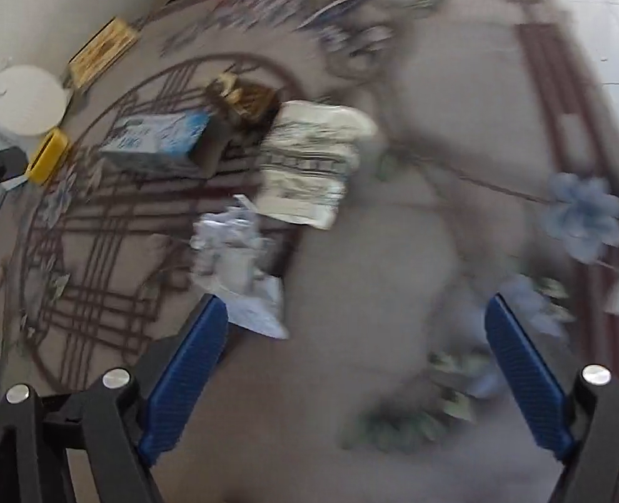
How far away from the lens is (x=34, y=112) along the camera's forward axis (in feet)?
1.626

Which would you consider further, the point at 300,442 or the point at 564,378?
the point at 300,442

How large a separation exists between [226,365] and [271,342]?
38 mm

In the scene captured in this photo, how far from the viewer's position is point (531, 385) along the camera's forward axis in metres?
0.078

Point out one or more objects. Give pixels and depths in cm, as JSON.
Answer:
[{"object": "brown crushed box", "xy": [244, 101], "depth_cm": 34.1}, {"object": "flattened paper cup", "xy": [313, 169], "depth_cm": 24.1}, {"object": "crumpled white wad", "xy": [235, 263], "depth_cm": 22.8}]

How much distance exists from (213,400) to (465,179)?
23.0 cm

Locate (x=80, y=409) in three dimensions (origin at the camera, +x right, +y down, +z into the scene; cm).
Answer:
(-5.5, 3.9, 7.4)

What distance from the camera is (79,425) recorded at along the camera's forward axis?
0.069 meters

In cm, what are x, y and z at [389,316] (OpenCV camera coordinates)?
(4.8, 4.0, 22.8)

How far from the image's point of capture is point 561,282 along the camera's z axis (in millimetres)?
193

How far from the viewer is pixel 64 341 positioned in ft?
1.073

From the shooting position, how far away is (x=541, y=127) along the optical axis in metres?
0.234

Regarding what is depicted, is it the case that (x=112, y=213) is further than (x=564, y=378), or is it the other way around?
(x=112, y=213)

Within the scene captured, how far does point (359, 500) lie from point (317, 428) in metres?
0.052

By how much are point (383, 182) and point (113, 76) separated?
1.734 feet

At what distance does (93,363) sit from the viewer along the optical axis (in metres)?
0.301

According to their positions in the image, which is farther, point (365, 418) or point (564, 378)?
point (365, 418)

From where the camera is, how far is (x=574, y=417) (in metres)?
0.061
